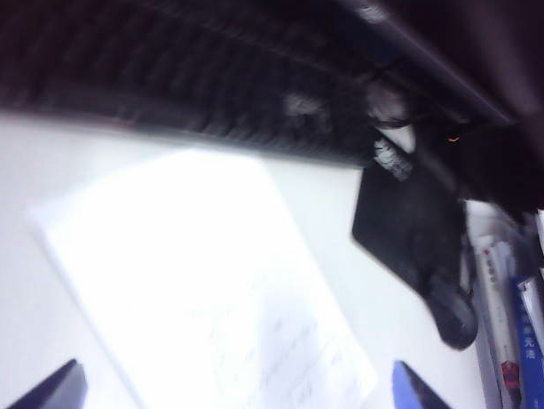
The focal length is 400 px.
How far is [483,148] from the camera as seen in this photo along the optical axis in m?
0.643

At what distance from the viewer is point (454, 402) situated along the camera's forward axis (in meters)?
0.512

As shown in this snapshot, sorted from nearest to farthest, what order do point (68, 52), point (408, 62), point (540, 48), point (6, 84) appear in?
point (6, 84)
point (68, 52)
point (540, 48)
point (408, 62)

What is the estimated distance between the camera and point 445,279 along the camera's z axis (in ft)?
1.758

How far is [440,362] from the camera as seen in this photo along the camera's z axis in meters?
0.516

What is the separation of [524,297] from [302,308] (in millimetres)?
374

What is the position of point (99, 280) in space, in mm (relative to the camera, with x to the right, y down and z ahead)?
(-113, 50, 267)

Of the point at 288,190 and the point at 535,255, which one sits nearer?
the point at 288,190

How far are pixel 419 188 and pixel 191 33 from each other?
16.03 inches

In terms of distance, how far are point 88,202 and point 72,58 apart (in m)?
0.094

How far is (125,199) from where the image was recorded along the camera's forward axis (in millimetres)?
296

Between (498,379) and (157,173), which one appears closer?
(157,173)

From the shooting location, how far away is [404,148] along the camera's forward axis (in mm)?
612

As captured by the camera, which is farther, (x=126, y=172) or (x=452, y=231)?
(x=452, y=231)

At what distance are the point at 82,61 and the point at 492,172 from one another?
0.648 m

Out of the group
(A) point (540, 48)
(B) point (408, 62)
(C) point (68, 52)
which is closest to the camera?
(C) point (68, 52)

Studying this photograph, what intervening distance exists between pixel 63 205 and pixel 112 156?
52 millimetres

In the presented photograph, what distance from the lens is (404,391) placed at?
86 millimetres

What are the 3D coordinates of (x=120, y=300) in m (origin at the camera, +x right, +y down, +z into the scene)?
(-0.102, 0.064, 0.272)

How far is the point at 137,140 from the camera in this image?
31.7cm

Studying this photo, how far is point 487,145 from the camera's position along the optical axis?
63.9 cm

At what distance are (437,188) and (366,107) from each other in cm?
23.0

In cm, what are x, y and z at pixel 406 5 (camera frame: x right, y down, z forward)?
(11.9, -17.5, 35.7)
